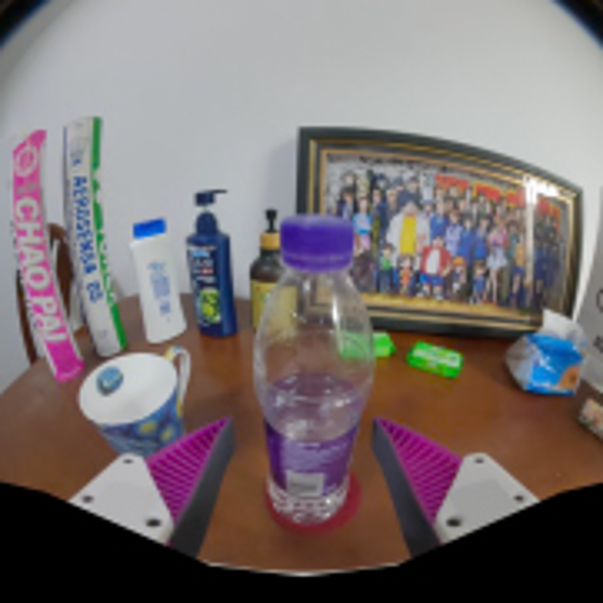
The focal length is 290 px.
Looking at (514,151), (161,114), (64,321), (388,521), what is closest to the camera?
(388,521)

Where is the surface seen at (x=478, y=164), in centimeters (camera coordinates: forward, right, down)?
(40.0, 31.0, -24.5)

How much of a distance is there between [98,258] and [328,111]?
1.528ft

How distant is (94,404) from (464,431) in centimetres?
39.3

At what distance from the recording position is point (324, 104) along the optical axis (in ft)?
1.483

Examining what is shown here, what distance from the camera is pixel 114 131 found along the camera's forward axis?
0.519 m

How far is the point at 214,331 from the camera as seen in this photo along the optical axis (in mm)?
470

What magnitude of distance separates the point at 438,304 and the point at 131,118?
79.7cm

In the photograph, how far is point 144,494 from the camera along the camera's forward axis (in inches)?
2.65

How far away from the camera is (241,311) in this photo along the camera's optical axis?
0.571 m

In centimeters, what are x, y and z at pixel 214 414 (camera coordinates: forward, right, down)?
(31.7, -10.3, 13.4)

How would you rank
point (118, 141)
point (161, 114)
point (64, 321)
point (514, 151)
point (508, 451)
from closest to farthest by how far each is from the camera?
point (508, 451)
point (64, 321)
point (514, 151)
point (161, 114)
point (118, 141)

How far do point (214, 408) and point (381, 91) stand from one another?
59.0 cm

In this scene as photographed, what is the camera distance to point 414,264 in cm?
47.1

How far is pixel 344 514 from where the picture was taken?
0.667 feet

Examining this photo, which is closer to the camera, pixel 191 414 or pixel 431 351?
pixel 191 414

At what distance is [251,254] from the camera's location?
0.593 m

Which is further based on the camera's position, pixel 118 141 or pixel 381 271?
pixel 118 141

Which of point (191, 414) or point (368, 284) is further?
point (368, 284)

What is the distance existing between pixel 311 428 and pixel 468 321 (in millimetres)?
447

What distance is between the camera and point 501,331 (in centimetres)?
45.6

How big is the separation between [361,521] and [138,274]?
0.437 m

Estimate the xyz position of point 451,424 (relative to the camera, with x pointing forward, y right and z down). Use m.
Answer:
(0.297, 0.182, 0.148)
